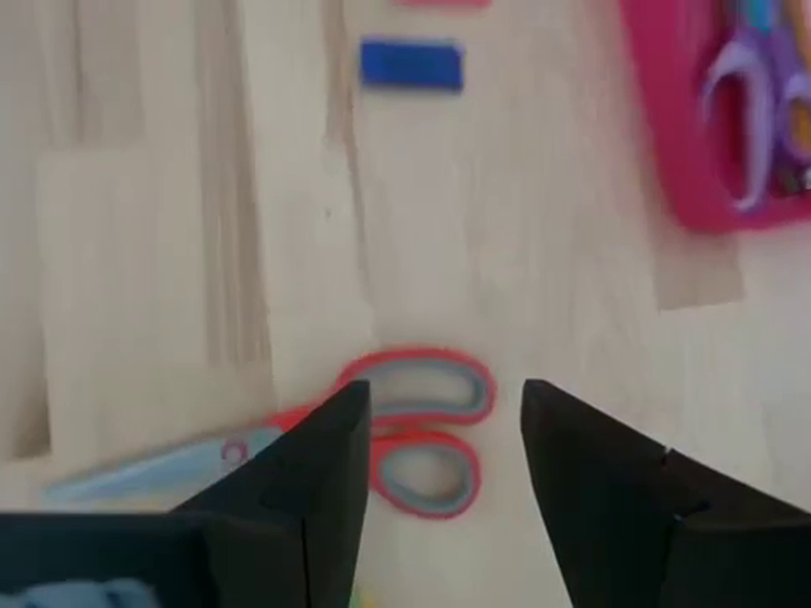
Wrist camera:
Grasp planning: width of the blue eraser at pixel (402, 65) in inches?

0.9

Determine the length of the blue eraser at pixel (402, 65). (Unit: inches)

1.9

